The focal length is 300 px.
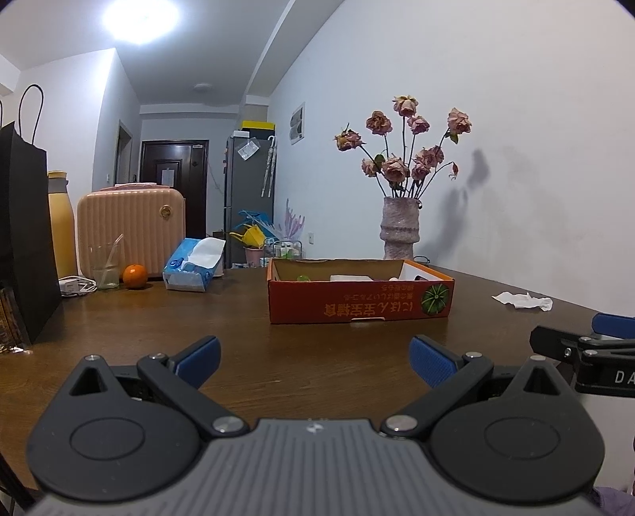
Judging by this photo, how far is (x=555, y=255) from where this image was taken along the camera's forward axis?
2.003ft

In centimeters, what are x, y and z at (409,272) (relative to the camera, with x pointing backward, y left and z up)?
(-66.4, -21.4, -1.6)

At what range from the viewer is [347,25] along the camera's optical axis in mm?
1539

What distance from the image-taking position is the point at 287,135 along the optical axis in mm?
2787

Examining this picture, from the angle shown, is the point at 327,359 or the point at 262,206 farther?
the point at 262,206

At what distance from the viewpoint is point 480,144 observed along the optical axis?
819 millimetres

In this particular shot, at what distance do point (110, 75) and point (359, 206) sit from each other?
290.9cm

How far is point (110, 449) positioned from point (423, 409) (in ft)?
0.239

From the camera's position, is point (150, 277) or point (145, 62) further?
point (145, 62)

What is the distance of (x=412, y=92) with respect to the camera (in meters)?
1.097

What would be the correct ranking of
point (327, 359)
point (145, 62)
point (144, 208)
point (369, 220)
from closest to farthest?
1. point (327, 359)
2. point (144, 208)
3. point (369, 220)
4. point (145, 62)

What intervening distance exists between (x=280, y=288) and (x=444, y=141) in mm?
904

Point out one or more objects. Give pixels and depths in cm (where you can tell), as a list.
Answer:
- black paper bag (24, 234)
- orange cardboard box (359, 304): 46.8 cm
- glass (105, 266)
- tissue pack (195, 264): 58.5 cm
- brown table (246, 318): 47.9 cm

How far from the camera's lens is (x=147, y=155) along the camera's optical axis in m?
4.066

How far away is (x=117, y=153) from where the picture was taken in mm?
3023

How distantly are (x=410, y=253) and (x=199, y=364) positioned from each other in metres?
0.922

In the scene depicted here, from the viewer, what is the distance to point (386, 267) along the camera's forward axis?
0.692m

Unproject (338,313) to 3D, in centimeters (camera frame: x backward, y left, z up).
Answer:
(-46.6, -3.5, -7.6)
